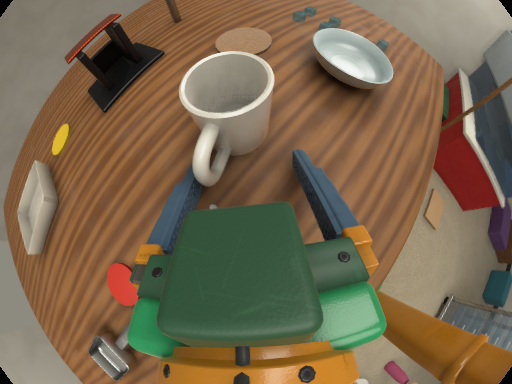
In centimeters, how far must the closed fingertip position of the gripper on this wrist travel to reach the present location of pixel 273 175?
2.6

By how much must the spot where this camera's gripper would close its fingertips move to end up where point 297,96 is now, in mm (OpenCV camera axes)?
(53, -80, 19)

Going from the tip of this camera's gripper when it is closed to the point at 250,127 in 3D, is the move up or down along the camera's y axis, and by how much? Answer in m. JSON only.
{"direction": "up", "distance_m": 0.019}

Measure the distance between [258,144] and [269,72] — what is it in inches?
2.72

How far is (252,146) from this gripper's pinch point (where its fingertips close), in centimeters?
1.5

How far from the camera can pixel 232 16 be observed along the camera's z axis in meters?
0.224

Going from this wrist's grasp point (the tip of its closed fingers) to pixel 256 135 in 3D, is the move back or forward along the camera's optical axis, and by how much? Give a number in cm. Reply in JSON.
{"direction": "back", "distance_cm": 2.2}

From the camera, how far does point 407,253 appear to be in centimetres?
88.4

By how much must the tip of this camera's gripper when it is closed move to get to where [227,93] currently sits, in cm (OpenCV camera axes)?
(-2.0, -6.8, -0.6)

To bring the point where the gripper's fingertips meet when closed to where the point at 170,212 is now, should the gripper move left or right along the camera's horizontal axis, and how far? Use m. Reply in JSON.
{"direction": "left", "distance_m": 0.044}

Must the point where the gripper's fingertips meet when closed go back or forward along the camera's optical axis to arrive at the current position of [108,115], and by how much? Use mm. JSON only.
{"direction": "forward", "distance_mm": 27}

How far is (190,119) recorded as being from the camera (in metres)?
0.184

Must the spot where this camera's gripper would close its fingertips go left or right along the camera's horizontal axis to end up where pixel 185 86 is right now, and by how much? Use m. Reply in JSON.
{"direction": "left", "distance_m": 0.043}

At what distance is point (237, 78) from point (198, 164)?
90 mm

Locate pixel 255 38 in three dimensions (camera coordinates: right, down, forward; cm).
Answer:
(-0.1, -21.7, 20.1)

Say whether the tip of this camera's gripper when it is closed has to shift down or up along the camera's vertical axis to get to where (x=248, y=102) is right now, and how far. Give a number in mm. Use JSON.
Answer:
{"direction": "up", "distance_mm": 63}

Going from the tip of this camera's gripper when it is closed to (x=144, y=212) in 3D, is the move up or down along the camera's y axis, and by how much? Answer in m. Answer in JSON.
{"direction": "down", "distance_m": 0.047}

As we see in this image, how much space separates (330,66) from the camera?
16.0 cm

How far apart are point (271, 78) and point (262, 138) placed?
0.062 metres

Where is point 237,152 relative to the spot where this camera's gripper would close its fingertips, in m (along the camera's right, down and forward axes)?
(-0.009, -0.009, -0.004)
